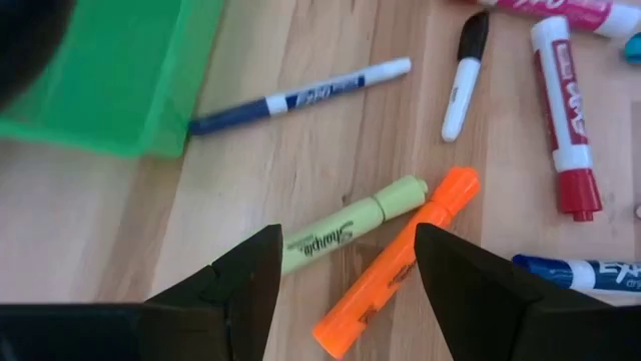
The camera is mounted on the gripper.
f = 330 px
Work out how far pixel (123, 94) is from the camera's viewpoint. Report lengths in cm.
roughly 19.5 cm
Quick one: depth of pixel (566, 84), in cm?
roughly 18.3 cm
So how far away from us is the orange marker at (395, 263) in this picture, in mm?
roughly 163 mm
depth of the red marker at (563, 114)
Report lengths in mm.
roughly 181 mm
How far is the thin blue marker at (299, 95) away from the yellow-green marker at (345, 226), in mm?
roughly 79 mm
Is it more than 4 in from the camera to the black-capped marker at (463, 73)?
yep
